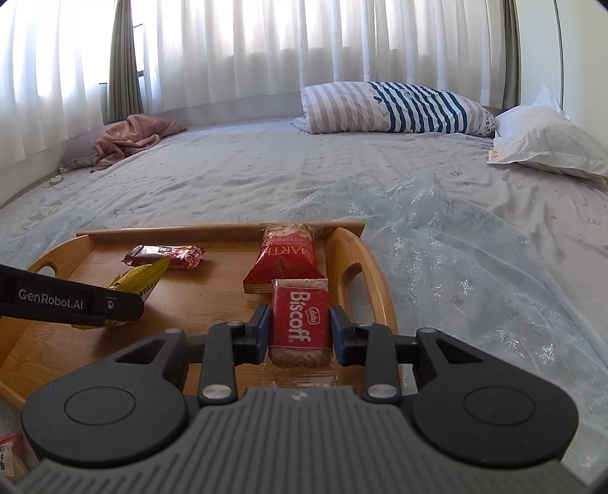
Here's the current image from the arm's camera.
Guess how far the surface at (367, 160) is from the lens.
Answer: 63.2 centimeters
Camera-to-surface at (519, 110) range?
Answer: 84.1 centimeters
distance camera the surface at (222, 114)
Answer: 146.7 centimeters
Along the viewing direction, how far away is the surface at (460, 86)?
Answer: 126.1 centimeters
